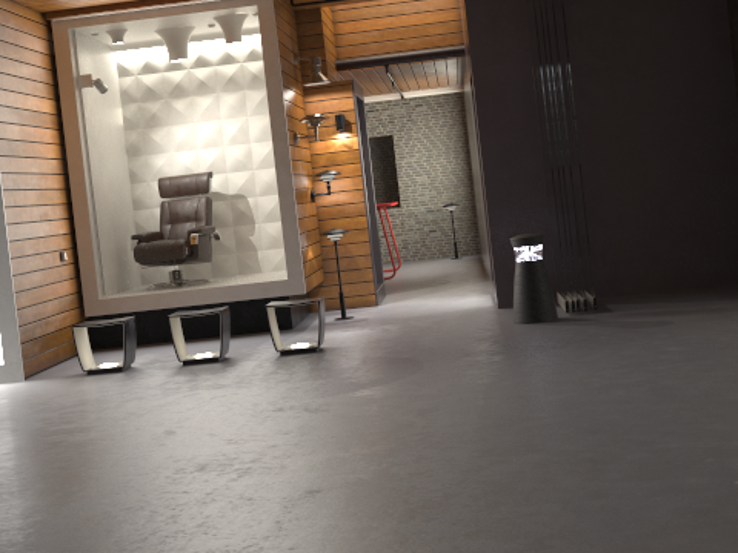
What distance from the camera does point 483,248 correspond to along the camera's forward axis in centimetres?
1737

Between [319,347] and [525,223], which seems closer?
[319,347]

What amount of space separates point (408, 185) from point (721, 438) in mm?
16079

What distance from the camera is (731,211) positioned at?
39.3 ft

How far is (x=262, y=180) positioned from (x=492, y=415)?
7397mm

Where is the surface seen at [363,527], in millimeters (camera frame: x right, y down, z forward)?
(-19, 873, 4780)

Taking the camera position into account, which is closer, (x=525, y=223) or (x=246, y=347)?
(x=246, y=347)

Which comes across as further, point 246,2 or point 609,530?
point 246,2

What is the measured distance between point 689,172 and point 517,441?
6537 mm

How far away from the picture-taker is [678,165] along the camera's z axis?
12.0 meters

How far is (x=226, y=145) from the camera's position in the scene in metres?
13.8

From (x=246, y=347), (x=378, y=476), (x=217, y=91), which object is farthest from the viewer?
(x=217, y=91)

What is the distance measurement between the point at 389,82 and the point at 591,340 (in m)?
8.57

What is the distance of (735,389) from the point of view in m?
6.73

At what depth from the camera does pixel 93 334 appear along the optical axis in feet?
40.9

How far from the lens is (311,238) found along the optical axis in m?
13.0

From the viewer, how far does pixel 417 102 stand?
2143 cm

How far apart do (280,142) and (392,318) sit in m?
1.89

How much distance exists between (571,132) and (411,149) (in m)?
10.3

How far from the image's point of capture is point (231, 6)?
12.0m

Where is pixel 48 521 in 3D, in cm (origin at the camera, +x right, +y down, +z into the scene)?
(-127, 97, 543)

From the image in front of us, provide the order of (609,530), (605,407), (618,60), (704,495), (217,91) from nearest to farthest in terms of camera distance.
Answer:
(609,530) < (704,495) < (605,407) < (618,60) < (217,91)

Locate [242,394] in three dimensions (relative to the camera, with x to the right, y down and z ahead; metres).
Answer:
(-0.79, 0.73, 8.48)
